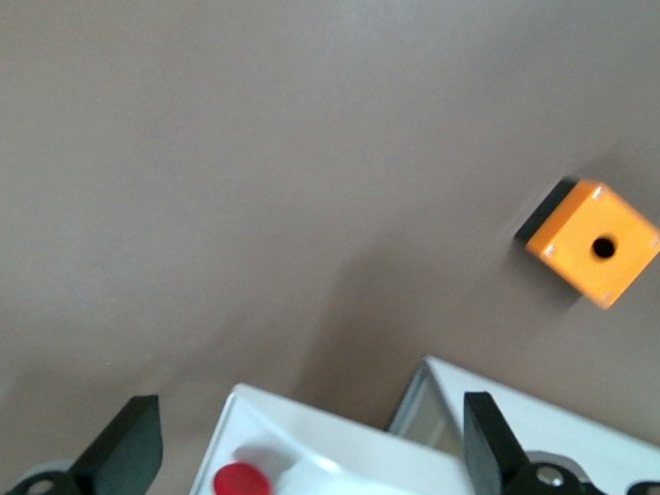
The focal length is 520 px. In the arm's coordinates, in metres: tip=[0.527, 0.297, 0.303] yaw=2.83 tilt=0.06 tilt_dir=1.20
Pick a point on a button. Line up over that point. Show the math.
Button: pixel (240, 490)
Going straight down, the gripper lands at: (331, 221)
Gap right in the image ≈ -0.056 m
Gap up in the image ≈ -0.137 m
Image right, in the arm's axes = (cos(yaw), sin(yaw)) = (cos(2.83), sin(2.83)) = (-0.952, 0.307)
Image up, in the arm's axes = (-sin(yaw), cos(yaw)) = (-0.307, -0.952)
Move = gap right · image right + gap up · image up = -0.056 · (-0.952, 0.307) + (-0.137) · (-0.307, -0.952) = (0.095, 0.113) m
Target = tip + move = (0.527, 0.297) + (0.095, 0.113) = (0.622, 0.410) m
Distance to move = √(0.095² + 0.113²) = 0.148 m
Already lined up (within 0.02 m)? 0.148 ≥ 0.02, so no
